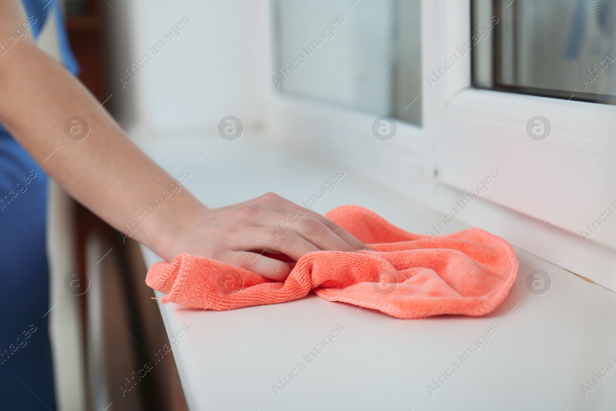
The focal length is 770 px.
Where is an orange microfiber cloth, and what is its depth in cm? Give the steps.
Location: (361, 274)
Edges: (145, 280), (515, 267)
Size in pixels = sqrt((515 - 145)**2 + (280 - 267)**2) = 370 px
Physical size ~ 28.0 cm
Depth = focal length * physical size / size in pixels = 770 * 28.0 / 370 = 58.3 cm
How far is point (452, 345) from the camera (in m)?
0.52
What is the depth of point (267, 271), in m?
0.60
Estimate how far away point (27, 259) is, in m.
0.83
